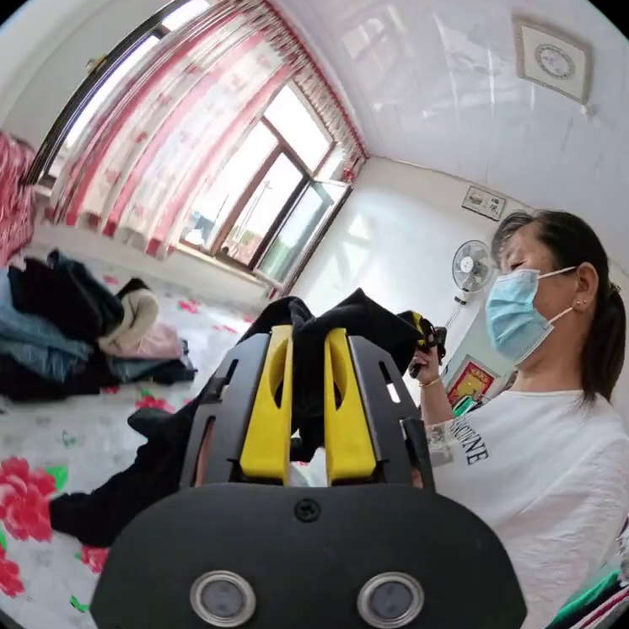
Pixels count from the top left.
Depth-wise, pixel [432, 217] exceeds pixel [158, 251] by 0.91 m.
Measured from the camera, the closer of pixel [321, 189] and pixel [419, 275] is pixel [419, 275].
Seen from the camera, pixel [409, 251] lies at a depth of 2.68 m.
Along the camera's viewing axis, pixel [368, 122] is 2.51 m out.
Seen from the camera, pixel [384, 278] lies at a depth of 2.73 m.
